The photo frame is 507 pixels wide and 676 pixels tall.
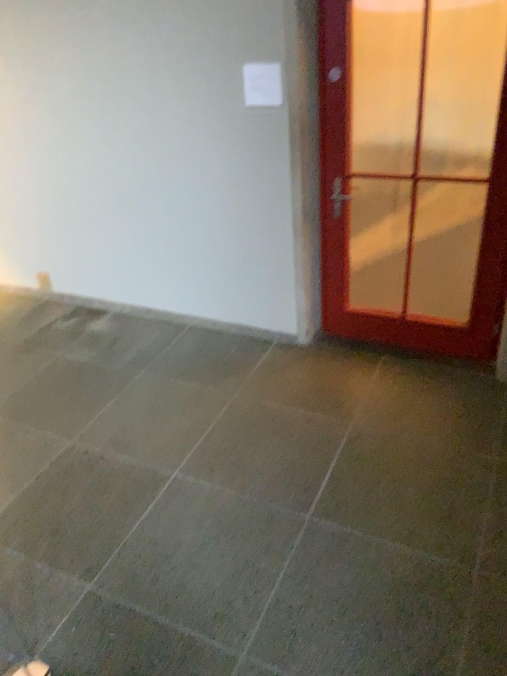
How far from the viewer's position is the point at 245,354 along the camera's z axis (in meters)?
3.71

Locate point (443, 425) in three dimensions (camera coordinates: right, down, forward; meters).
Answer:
(1.02, 0.50, 2.99)

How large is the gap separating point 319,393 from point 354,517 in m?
0.90

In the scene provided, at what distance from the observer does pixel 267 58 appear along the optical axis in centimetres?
294

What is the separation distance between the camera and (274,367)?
11.7ft

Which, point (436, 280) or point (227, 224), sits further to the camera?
point (227, 224)

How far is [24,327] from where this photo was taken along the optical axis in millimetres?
4289

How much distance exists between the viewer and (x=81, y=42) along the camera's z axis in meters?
3.37

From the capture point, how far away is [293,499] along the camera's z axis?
105 inches

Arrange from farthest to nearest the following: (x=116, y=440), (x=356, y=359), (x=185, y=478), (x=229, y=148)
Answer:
(x=356, y=359), (x=229, y=148), (x=116, y=440), (x=185, y=478)

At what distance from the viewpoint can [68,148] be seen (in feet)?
12.6

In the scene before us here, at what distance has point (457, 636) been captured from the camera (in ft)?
6.71

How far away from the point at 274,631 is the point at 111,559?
0.79m

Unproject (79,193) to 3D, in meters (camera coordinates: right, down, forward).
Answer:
(-1.23, -0.98, 4.00)

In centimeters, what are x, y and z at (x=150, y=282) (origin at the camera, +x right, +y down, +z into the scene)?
(-75, -35, 413)

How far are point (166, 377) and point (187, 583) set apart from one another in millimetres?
1481

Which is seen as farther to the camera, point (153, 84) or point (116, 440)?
point (153, 84)

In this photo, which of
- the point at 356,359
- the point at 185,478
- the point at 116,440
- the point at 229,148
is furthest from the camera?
the point at 356,359

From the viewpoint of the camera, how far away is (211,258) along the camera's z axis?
3.79m

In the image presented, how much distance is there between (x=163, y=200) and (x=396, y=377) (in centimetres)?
187

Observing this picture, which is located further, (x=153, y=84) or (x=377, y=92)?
(x=153, y=84)

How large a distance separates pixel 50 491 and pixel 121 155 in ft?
6.99

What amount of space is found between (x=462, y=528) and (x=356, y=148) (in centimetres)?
204
